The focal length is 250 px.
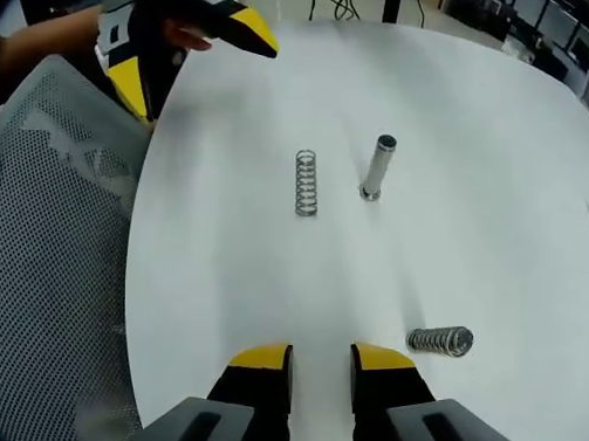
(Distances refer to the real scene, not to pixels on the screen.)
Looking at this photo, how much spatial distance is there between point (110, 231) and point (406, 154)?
0.948 ft

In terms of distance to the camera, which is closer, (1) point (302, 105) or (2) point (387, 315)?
(2) point (387, 315)

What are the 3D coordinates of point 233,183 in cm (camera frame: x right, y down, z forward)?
(-4.9, -3.1, 19.6)

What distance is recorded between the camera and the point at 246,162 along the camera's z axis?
20.5 centimetres

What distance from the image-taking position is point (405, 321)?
13.9cm

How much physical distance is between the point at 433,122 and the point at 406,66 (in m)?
0.128

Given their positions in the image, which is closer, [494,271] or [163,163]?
[494,271]

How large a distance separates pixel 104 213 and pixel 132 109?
0.468 feet

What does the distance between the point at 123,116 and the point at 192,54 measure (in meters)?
0.212

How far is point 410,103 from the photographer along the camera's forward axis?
234 millimetres

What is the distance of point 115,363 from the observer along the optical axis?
0.155 m

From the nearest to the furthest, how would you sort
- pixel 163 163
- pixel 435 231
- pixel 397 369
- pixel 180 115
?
pixel 397 369
pixel 435 231
pixel 163 163
pixel 180 115

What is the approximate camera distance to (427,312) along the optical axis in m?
0.140

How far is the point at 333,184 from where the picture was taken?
0.619ft

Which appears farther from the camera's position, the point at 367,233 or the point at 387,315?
the point at 367,233

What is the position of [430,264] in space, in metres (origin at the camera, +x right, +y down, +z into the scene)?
(0.095, 0.030, 0.155)

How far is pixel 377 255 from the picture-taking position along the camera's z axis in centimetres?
16.1

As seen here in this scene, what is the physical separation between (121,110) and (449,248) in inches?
13.40

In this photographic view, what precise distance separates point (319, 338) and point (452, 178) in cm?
17.4

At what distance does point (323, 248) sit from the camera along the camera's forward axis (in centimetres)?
16.6

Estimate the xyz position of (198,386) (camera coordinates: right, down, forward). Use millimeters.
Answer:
(-66, 107, 128)

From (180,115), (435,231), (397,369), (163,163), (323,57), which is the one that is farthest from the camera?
(323,57)

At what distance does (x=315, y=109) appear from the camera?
0.758ft
